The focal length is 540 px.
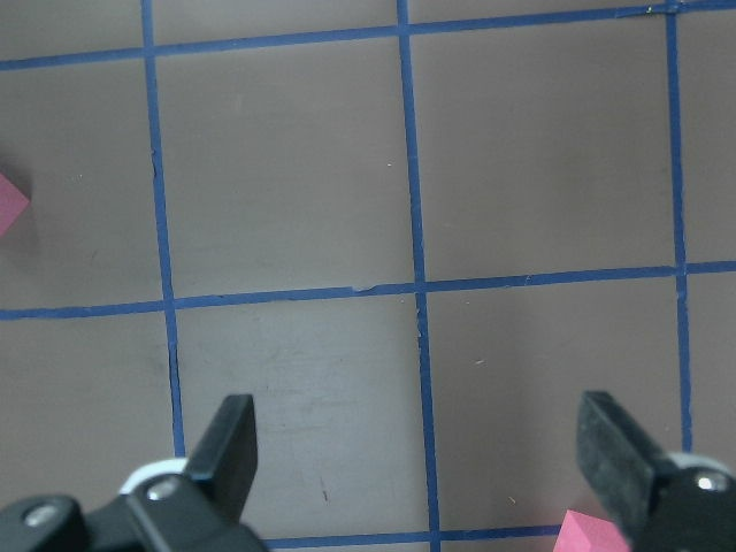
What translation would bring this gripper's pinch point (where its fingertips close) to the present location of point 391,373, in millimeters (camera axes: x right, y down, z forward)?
(2, 54, 344)

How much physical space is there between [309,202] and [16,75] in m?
0.301

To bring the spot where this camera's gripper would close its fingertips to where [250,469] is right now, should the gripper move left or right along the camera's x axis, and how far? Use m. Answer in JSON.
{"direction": "left", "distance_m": 0.044}

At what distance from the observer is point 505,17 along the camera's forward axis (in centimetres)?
48.5

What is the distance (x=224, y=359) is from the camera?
508 millimetres

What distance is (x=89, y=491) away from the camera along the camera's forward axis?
0.517 m

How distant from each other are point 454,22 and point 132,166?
0.325m

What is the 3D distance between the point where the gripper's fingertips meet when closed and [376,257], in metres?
0.344

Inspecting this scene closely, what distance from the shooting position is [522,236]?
1.619 feet

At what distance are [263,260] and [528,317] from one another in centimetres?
25.1

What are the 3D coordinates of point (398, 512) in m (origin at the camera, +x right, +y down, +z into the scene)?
(0.020, 0.225, 0.508)

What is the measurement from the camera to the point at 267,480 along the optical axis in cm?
51.1

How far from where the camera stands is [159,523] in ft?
0.291

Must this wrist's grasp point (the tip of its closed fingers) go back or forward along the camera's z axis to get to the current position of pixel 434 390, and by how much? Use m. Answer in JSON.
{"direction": "forward", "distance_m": 0.343}

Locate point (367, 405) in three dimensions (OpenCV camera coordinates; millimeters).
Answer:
(-9, 123, 505)

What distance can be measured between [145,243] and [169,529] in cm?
46.3

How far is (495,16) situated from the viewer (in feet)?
1.594

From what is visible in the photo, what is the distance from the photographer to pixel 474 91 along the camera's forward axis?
489 millimetres

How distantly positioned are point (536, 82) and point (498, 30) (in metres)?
0.058

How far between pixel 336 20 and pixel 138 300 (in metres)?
0.319

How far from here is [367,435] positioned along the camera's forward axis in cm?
50.6

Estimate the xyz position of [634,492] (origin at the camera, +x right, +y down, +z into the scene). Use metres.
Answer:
(0.054, 0.046, 0.112)
